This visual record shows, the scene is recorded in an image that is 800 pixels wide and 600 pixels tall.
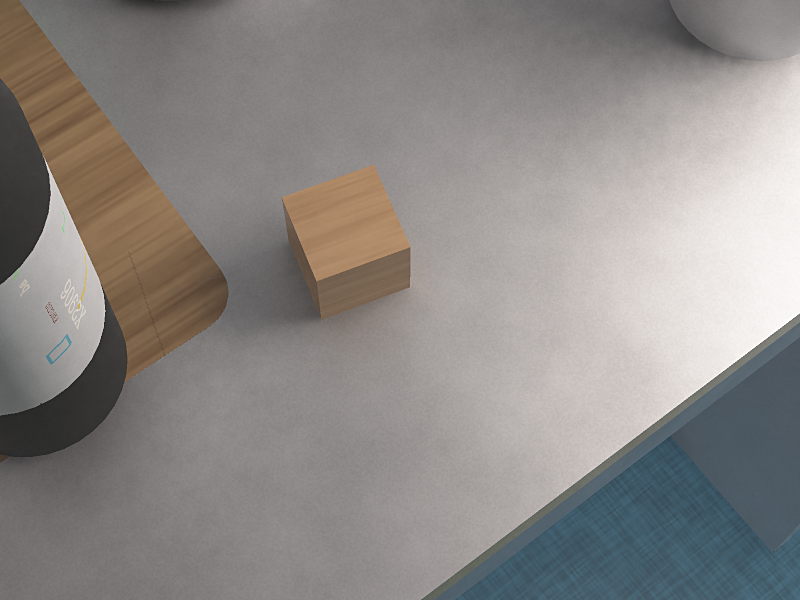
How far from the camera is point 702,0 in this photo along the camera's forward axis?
0.503m

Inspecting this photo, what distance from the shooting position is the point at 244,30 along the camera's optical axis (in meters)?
0.531

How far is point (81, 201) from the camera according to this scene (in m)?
0.505

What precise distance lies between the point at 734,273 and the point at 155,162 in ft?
0.639

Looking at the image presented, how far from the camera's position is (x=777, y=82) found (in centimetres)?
52.2

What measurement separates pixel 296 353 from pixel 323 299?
22 mm

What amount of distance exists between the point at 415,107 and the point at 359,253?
77mm

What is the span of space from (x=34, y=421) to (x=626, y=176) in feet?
0.682

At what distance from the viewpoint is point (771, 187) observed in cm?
50.7

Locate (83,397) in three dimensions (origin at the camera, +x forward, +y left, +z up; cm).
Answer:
(45.0, 9.4, -2.9)

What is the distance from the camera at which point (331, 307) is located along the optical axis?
0.482 meters

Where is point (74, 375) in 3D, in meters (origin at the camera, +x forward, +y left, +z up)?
(0.435, 0.093, -0.022)

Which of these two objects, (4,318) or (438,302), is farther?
(438,302)

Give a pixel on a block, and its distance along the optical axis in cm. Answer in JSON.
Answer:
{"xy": [347, 241], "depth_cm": 46.5}

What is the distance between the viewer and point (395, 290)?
1.608 ft

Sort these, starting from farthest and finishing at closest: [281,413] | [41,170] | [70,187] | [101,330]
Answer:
[70,187]
[281,413]
[101,330]
[41,170]

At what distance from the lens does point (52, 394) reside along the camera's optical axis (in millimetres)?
433
